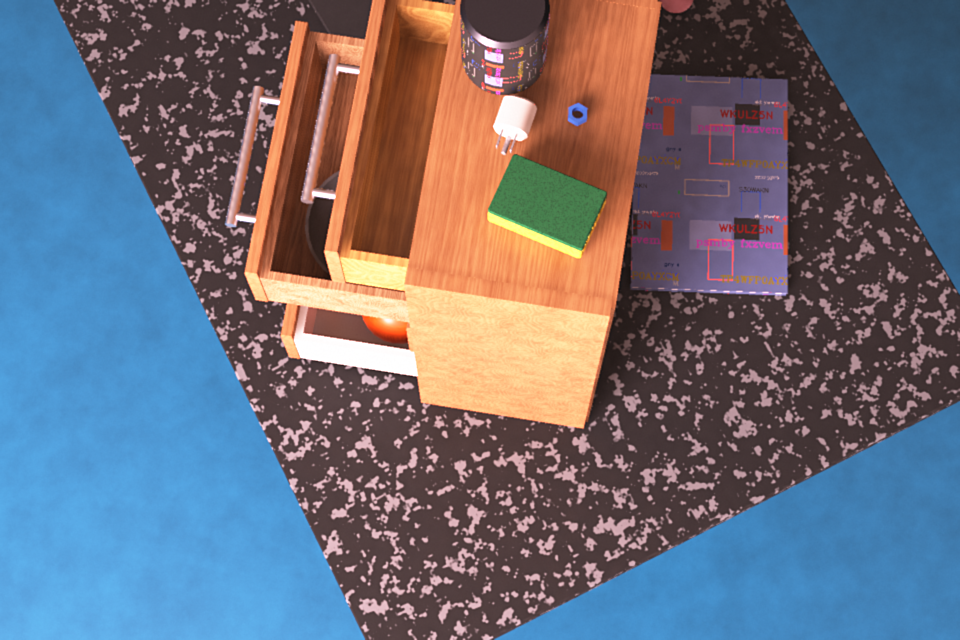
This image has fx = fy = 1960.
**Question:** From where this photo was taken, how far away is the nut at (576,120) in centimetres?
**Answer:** 169 centimetres

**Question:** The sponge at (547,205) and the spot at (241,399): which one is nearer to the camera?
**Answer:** The sponge at (547,205)

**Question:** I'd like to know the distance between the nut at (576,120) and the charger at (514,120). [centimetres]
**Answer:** 6 centimetres

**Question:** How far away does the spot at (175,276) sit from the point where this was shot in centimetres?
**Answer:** 289 centimetres

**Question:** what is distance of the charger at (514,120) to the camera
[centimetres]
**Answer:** 167 centimetres

